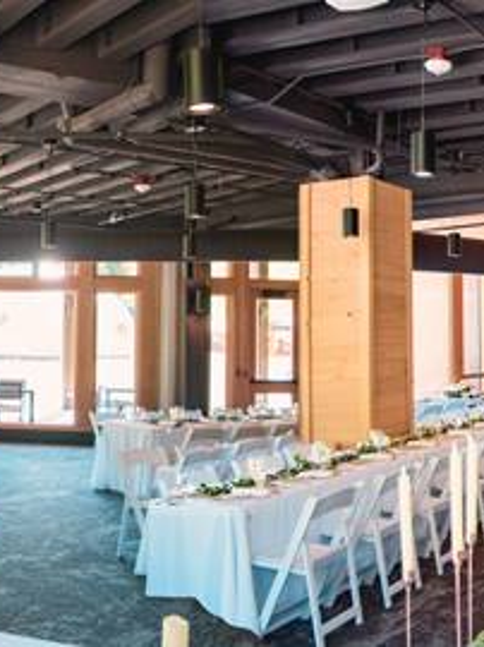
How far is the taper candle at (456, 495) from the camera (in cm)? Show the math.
Opposite edges: (454, 442), (457, 562)
Real size ≈ 23.9 cm
Apparent size = √((457 - 454)² + (562 - 442)²) = 120 px
Focal length ≈ 960 px
Depth = focal length × real size / apparent size = 960 × 23.9 / 120 = 191.2 cm
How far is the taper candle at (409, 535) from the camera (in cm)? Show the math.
Opposite edges: (403, 467), (411, 585)
Real size ≈ 23.2 cm
Apparent size = √((411 - 403)² + (585 - 467)²) = 118 px
Depth = focal length × real size / apparent size = 960 × 23.2 / 118 = 188.7 cm
